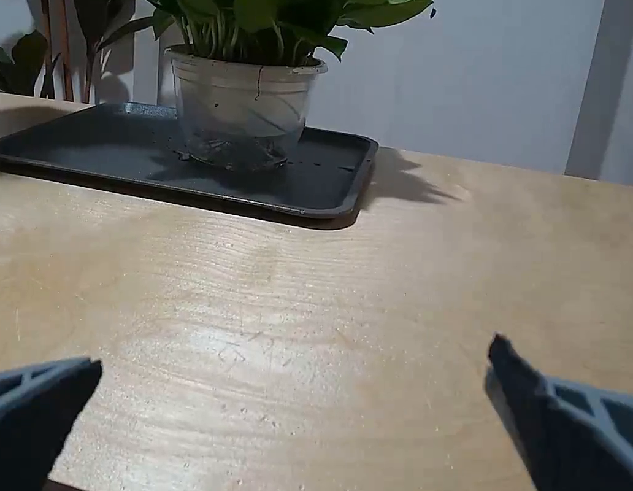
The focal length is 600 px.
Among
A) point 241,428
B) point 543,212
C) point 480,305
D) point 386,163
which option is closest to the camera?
point 241,428

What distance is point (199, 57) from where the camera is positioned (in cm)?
55.4

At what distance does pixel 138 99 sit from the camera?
1902mm

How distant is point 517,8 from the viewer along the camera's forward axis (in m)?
1.57

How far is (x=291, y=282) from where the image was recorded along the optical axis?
41.8 centimetres

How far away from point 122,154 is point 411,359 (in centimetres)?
39.0

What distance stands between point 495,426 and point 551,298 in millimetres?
170

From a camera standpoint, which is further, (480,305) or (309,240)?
(309,240)

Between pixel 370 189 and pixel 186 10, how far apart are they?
0.840ft

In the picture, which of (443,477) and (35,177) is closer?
(443,477)

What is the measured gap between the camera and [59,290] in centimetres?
37.0

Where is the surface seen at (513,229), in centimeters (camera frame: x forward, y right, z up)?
(56.5, 18.6, 1.4)

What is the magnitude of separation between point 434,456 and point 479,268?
22.8 cm

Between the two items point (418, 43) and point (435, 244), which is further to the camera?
point (418, 43)

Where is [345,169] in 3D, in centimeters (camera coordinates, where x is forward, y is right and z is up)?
(65.2, 3.2, 8.2)

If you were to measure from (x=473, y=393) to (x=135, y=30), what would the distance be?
5.884 ft

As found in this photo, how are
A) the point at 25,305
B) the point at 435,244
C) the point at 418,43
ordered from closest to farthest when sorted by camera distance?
the point at 25,305, the point at 435,244, the point at 418,43

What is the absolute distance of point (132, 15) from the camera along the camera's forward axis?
1795 millimetres

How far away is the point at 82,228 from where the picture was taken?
452mm

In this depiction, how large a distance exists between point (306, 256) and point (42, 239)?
19.9 centimetres

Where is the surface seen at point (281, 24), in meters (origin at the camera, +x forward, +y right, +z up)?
(0.530, -0.031, 0.201)

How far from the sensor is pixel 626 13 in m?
1.70

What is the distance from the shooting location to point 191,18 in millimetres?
535
